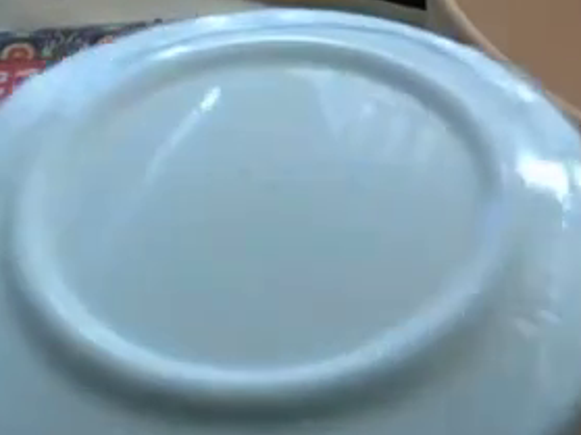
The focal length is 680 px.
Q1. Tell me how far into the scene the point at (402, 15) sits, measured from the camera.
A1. around 0.251 metres

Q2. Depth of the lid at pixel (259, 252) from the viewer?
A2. around 0.039 metres

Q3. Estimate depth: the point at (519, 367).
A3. around 0.036 metres

